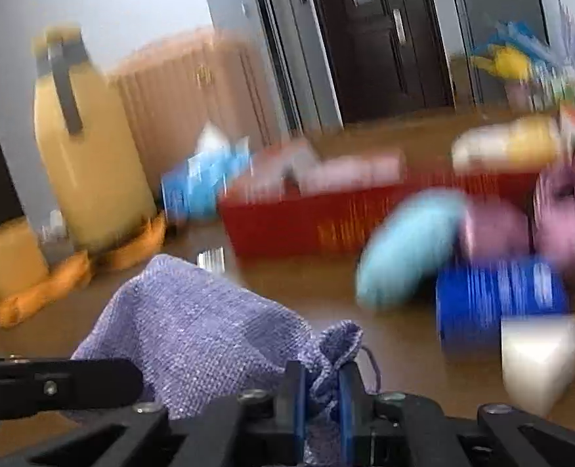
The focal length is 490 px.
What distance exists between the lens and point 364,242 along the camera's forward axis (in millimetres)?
392

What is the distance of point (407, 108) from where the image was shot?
4751 millimetres

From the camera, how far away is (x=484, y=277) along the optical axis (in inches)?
10.72

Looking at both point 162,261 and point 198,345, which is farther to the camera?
point 162,261

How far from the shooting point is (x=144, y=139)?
744 mm

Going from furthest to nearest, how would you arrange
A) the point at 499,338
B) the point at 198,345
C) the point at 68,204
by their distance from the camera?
the point at 68,204 → the point at 499,338 → the point at 198,345

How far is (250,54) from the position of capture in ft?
2.418

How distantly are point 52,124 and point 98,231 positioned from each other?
0.163 m

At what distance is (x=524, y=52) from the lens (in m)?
2.330

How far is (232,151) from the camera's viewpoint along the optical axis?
2.042 feet

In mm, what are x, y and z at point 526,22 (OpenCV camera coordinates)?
(1461, -1342, 2581)

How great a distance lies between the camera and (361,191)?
37.3 centimetres

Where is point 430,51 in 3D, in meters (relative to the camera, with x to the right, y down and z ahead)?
(1.380, -1.808, 4.430)

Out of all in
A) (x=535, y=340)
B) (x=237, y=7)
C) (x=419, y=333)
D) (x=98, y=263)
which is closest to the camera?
(x=535, y=340)

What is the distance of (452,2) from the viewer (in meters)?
4.148

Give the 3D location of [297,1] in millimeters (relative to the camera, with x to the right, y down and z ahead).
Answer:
(61, -2204, 4273)

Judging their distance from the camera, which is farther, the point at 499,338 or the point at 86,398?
the point at 499,338

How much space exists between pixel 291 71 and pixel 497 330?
405.2 centimetres

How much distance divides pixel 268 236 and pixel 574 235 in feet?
0.820

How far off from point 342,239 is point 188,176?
0.992ft

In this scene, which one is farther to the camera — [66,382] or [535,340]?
[535,340]

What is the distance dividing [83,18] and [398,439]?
3637 millimetres

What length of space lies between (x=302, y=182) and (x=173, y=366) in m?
0.416
